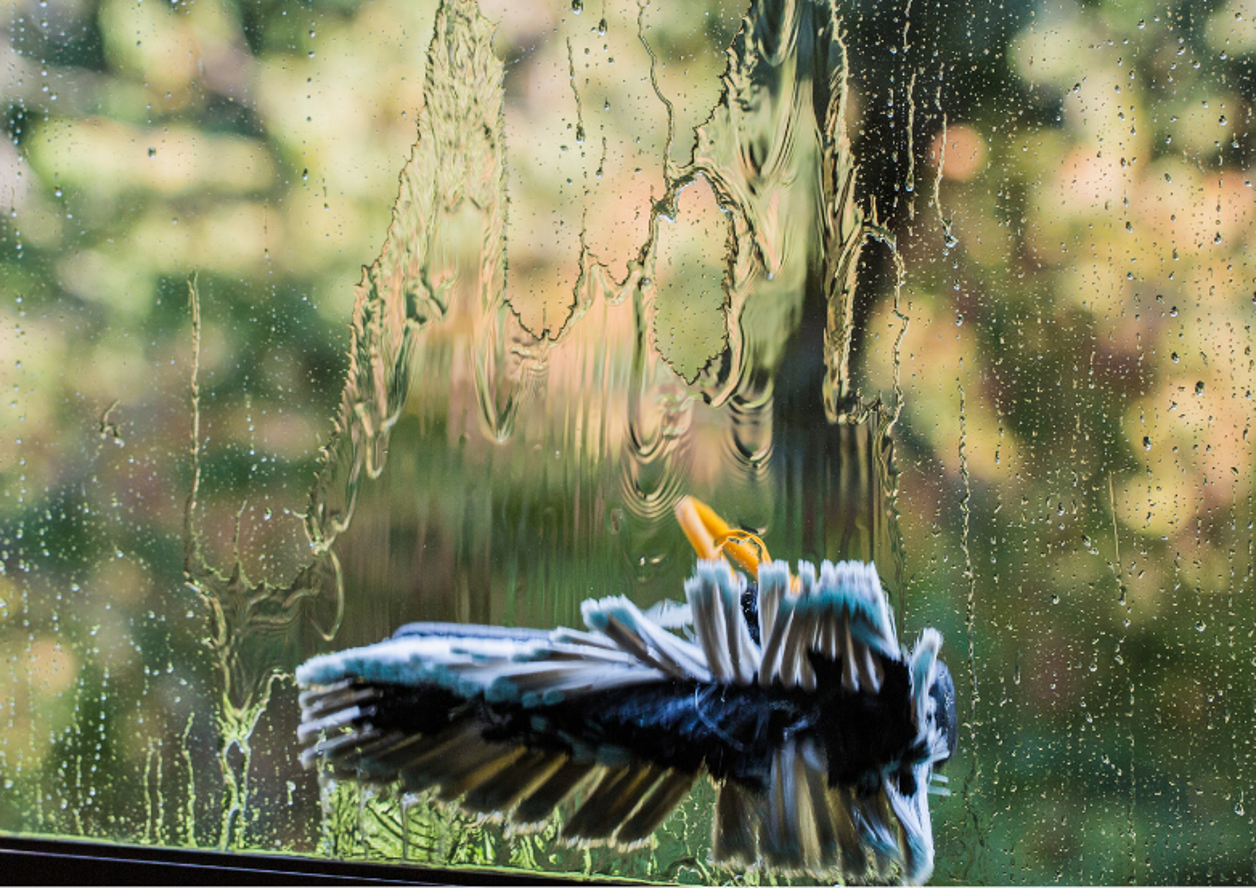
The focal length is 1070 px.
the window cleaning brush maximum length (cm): 26
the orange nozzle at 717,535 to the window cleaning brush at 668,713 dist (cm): 7
